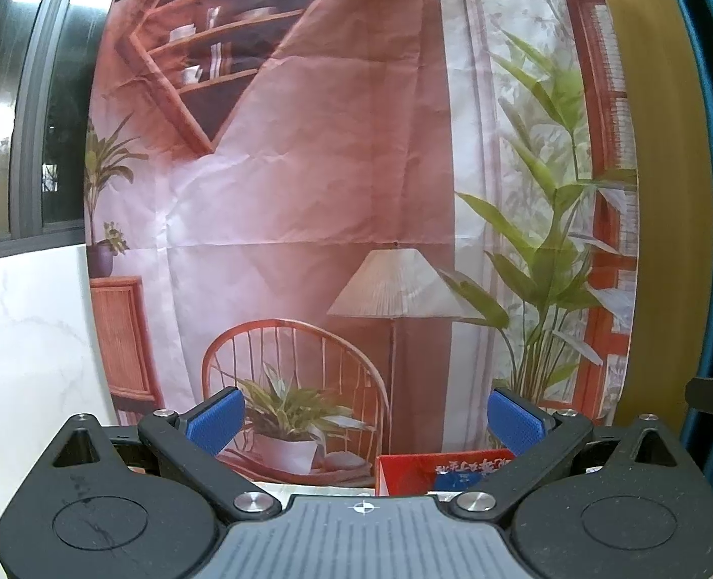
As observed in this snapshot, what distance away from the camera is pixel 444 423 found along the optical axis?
0.689 metres

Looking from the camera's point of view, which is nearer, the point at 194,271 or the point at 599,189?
the point at 599,189

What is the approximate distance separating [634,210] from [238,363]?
81.7 cm

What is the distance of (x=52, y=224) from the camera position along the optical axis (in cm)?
79.1

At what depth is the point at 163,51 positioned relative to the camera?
2.015 feet

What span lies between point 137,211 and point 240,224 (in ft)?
0.833

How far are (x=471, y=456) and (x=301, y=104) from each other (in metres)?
0.647

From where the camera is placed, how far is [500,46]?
1.771ft

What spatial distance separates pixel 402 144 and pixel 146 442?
1.977 feet

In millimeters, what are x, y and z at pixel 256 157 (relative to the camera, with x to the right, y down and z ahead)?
(-179, -237, 636)

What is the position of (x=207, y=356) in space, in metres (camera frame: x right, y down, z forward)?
(-0.303, 0.134, 0.719)

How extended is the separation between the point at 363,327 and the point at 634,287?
1.739ft

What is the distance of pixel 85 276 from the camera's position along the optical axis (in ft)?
2.763

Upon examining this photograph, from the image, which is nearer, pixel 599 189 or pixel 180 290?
pixel 599 189

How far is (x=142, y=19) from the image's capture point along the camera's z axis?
60.4 cm

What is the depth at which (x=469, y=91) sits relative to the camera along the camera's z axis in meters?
0.565

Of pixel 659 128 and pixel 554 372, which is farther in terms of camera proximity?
pixel 554 372

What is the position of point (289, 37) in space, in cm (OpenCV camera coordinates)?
(-12.7, -46.9, 58.3)

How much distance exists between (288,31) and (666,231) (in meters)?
0.774

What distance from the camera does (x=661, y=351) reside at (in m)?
0.523

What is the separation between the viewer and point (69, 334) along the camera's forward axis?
2.612 feet
